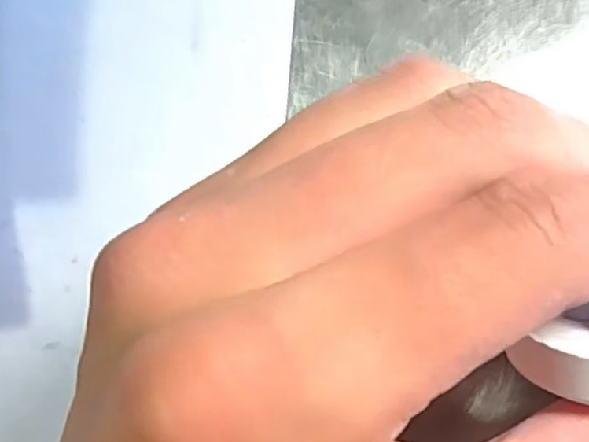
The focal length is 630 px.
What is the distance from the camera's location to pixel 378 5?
0.19 metres

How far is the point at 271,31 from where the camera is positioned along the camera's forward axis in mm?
194

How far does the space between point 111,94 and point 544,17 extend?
12.8 cm

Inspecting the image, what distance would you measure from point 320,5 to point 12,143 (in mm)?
98

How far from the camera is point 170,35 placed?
197 millimetres

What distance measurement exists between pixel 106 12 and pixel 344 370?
164 millimetres

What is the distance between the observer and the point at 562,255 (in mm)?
75

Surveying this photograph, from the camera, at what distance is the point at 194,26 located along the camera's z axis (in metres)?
0.20

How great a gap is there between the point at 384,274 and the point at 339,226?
12 mm

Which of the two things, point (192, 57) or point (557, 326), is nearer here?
point (557, 326)

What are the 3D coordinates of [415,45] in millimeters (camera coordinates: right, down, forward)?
(36, -51, 185)

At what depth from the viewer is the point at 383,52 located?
0.19 metres

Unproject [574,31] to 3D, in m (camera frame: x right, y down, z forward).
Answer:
(0.081, -0.054, 0.178)

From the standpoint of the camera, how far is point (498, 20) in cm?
18.2

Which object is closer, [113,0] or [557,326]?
[557,326]

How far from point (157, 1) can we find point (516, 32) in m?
0.10

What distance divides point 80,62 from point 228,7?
4.6 centimetres

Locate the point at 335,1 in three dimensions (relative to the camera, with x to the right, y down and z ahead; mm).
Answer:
(13, -63, 190)

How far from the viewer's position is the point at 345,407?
6.7 cm

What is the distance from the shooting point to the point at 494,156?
0.279ft
